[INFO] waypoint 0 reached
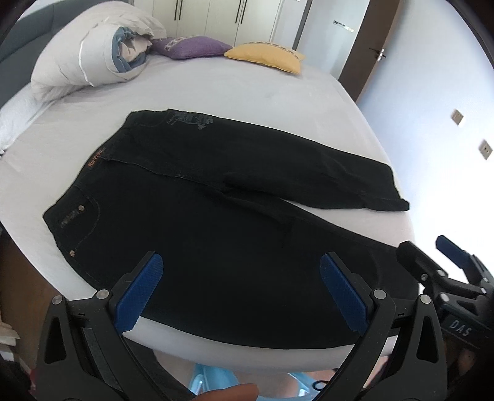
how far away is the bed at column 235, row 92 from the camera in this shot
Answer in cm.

about 54.5 cm

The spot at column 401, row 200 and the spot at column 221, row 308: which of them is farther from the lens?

the spot at column 401, row 200

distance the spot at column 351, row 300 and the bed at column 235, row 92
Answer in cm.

about 62.5 cm

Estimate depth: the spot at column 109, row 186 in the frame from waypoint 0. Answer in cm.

about 26.4 cm

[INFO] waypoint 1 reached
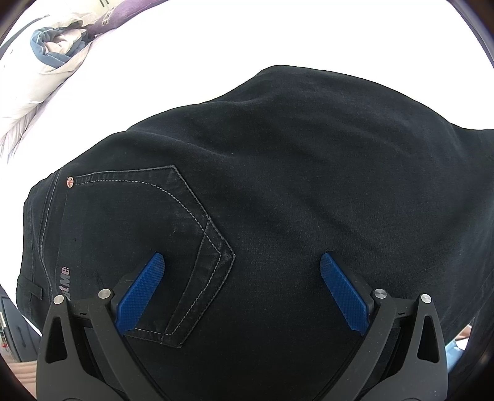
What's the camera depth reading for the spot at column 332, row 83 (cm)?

about 13.4 cm

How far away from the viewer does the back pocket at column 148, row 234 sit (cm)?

about 12.5 cm

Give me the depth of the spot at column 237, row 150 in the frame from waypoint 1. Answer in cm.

about 13.4 cm

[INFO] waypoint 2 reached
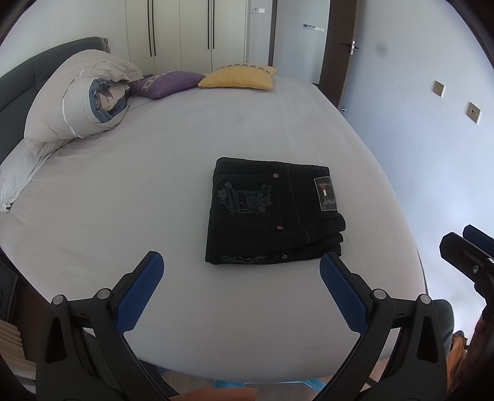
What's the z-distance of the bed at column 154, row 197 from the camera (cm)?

about 39.9 cm

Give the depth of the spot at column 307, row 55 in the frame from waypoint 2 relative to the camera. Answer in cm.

about 230.6 cm

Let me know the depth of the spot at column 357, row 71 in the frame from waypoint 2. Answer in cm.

about 144.0 cm

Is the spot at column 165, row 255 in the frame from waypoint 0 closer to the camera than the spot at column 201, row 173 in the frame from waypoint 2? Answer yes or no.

yes

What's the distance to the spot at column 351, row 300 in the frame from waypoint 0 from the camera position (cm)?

about 7.4 cm

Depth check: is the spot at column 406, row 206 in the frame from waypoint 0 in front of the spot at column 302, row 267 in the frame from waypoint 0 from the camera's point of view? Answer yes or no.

no

